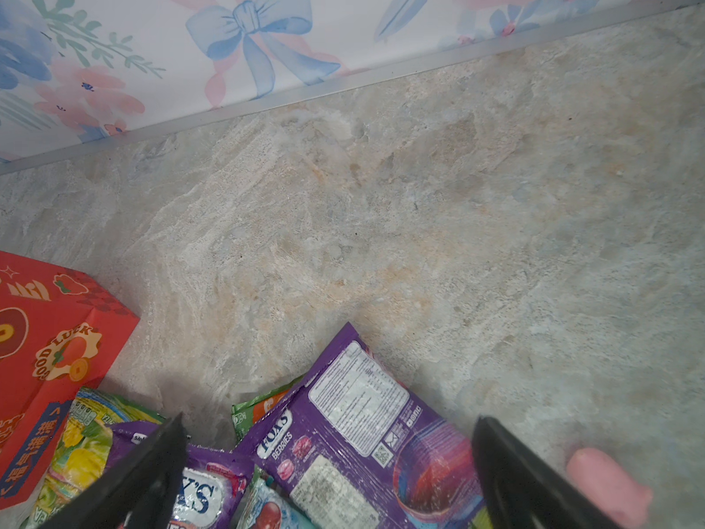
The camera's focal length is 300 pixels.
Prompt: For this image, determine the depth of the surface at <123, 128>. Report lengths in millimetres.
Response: 429

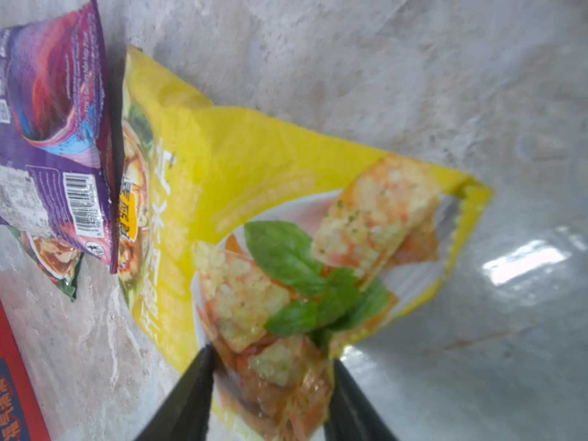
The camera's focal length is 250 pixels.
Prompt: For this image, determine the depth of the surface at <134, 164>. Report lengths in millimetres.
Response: 95

